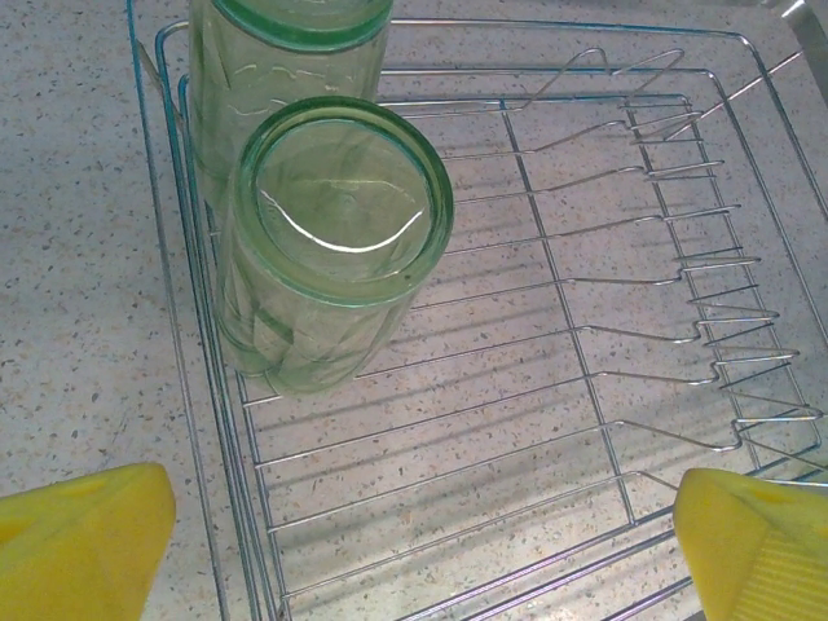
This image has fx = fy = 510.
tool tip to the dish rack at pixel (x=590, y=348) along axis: 23 cm.
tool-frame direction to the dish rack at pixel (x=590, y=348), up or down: Down.
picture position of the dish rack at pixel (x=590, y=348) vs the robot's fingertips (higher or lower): Higher.
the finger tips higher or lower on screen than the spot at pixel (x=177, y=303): Lower.
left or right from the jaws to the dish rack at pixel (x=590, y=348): Right.
